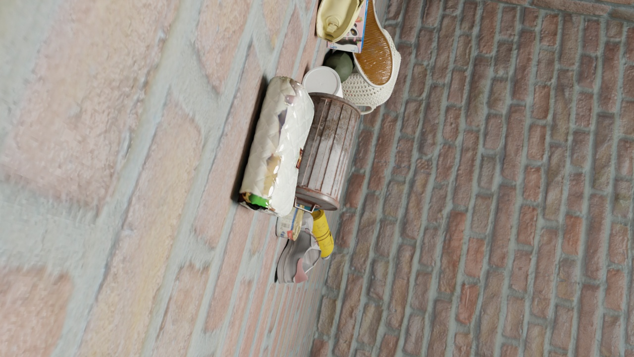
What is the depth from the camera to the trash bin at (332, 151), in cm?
86.7
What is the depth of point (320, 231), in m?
1.300
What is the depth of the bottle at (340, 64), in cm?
117.2
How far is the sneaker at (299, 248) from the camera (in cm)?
116.8
